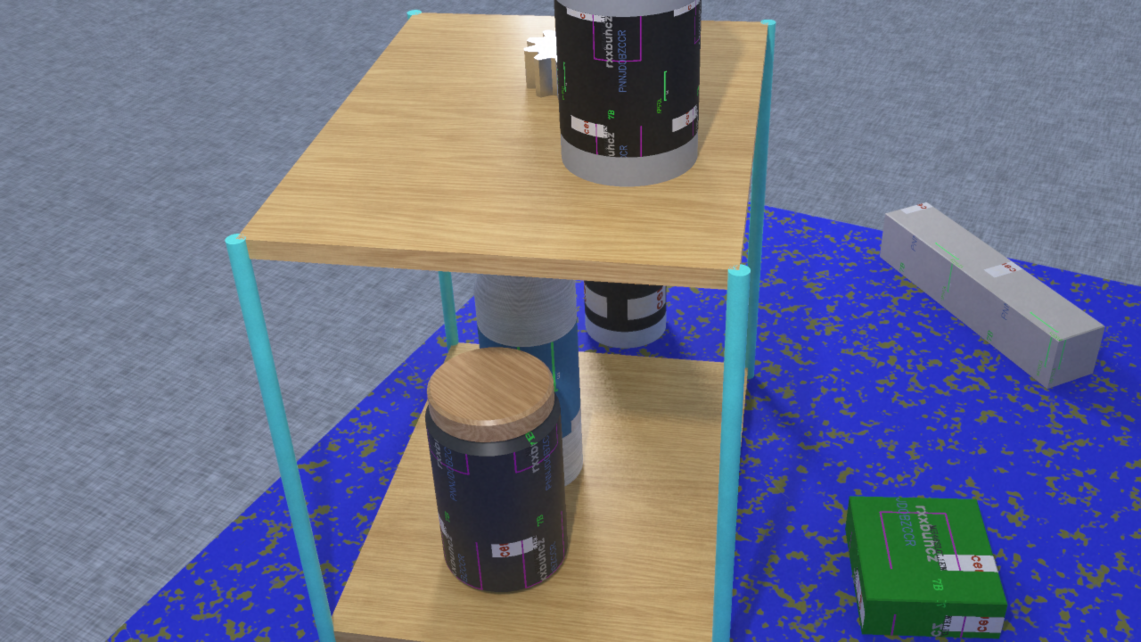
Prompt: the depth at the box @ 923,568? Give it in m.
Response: 0.664

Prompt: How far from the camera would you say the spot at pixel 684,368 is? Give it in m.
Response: 0.855

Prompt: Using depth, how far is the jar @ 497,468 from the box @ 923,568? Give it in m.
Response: 0.246

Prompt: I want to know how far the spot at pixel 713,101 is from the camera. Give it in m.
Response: 0.622

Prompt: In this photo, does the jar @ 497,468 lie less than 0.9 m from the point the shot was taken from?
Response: yep

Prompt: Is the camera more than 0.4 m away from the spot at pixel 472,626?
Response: yep

